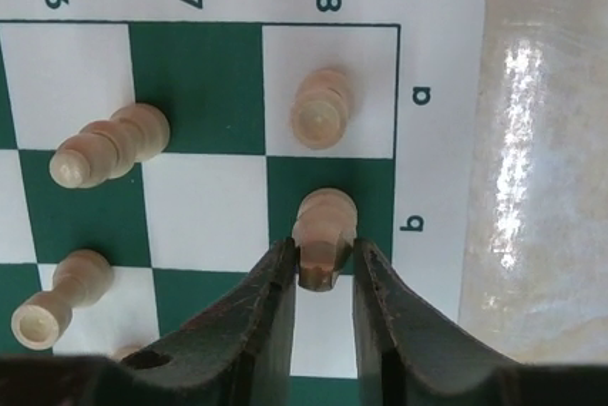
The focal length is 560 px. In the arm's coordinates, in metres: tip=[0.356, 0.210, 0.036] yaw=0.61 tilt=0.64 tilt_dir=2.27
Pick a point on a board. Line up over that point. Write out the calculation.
Board: at (17, 43)
Going straight down, the gripper lands at: (324, 251)
Offset right in the picture: about -0.087 m
Offset up in the picture: about 0.054 m
Picture right, in the arm's axes = (cos(yaw), sin(yaw)) = (cos(0.61), sin(0.61)) = (0.820, 0.573)
Picture up, in the arm's axes = (-sin(yaw), cos(yaw)) = (-0.573, 0.820)
Move = offset right * picture right + offset up * picture up = -0.087 * (0.820, 0.573) + 0.054 * (-0.573, 0.820) = (-0.102, -0.006) m
New position = tip + move = (0.356, 0.210) + (-0.102, -0.006) = (0.254, 0.204) m
Length of the move = sqrt((-0.102)^2 + (-0.006)^2) = 0.102 m
Lined up already (within 0.02 m)? 0.102 >= 0.02, so no
